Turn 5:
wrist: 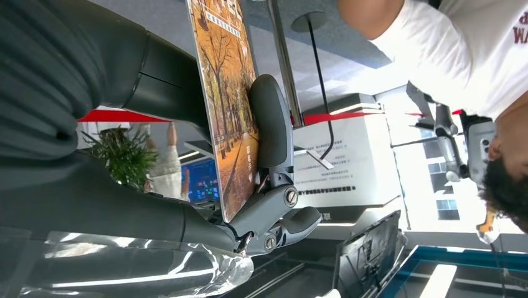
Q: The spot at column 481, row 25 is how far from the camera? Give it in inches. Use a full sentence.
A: Measured from the camera, the spot at column 481, row 25 is 23.4 inches away.
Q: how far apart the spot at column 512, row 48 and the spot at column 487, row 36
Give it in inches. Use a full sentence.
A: The real-world distance between the spot at column 512, row 48 and the spot at column 487, row 36 is approximately 2.3 inches.
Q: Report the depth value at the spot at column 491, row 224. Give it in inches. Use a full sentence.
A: The distance from the camera to the spot at column 491, row 224 is 55.7 inches.
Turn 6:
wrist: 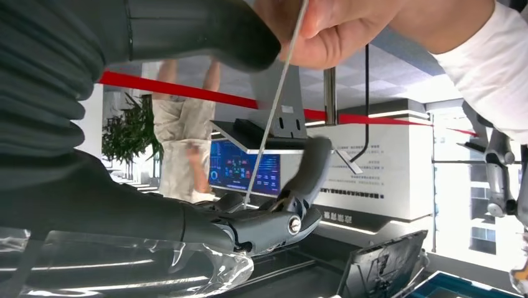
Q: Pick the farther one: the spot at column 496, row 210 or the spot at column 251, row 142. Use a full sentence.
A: Depth comparison of the spot at column 496, row 210 and the spot at column 251, row 142: the farther is the spot at column 496, row 210.
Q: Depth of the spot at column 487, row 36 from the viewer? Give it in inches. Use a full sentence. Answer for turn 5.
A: Looking through the camera, the spot at column 487, row 36 is about 23.2 inches away.
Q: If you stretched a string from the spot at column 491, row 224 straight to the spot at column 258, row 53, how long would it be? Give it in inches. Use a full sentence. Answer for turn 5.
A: The distance separating the spot at column 491, row 224 and the spot at column 258, row 53 is roughly 90.8 inches.
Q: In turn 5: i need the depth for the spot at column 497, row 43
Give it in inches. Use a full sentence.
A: The spot at column 497, row 43 lies at roughly 23.0 inches from the camera.
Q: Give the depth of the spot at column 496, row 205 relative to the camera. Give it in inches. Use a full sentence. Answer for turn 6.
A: The spot at column 496, row 205 sits 60.6 inches from the camera.
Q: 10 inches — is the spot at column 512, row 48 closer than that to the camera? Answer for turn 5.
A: No.
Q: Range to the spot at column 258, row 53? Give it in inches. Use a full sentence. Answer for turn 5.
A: The range from the camera to the spot at column 258, row 53 is 108.0 inches.
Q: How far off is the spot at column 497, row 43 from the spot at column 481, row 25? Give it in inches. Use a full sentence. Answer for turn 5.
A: The spot at column 481, row 25 and the spot at column 497, row 43 sit about 2.0 inches from each other.
